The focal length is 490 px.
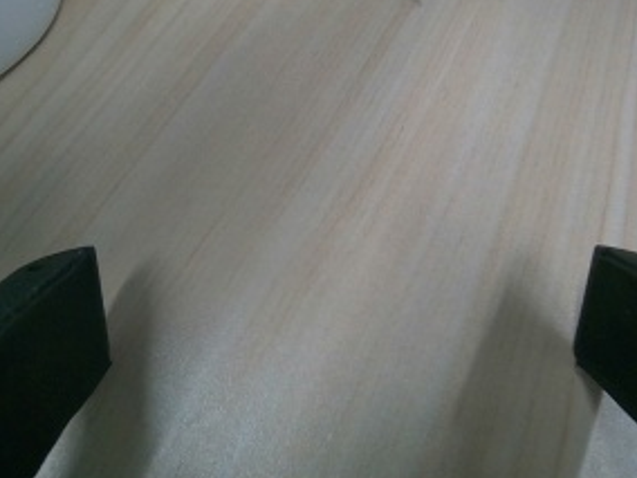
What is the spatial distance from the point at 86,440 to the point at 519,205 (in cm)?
10.4

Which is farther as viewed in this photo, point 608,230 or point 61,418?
point 608,230

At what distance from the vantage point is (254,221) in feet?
0.36

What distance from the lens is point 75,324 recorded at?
0.07 m

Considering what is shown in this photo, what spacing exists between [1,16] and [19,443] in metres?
0.10

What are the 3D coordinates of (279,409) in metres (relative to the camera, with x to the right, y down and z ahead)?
(-0.008, 0.032, 0.092)

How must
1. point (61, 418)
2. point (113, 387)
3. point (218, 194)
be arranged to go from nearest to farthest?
point (61, 418) < point (113, 387) < point (218, 194)

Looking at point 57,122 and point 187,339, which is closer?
point 187,339

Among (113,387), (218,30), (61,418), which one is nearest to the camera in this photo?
(61,418)

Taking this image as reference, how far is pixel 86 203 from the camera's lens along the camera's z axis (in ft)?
0.36

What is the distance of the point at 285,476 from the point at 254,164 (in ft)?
0.22

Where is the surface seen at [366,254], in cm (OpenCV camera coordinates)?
(1.0, 0.3, 10.8)

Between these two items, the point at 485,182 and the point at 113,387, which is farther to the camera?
the point at 485,182

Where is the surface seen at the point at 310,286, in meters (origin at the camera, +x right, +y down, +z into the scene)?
(-0.002, 0.010, 0.104)

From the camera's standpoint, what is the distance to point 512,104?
5.08 inches

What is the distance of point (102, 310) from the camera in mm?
81

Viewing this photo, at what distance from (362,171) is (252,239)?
0.103 feet

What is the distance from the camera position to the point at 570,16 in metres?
0.14

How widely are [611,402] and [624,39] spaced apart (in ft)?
0.34

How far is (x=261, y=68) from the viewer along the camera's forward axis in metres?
0.13

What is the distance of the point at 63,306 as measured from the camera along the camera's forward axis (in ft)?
0.23

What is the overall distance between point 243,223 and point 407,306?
40 millimetres

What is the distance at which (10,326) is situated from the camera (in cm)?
6.0
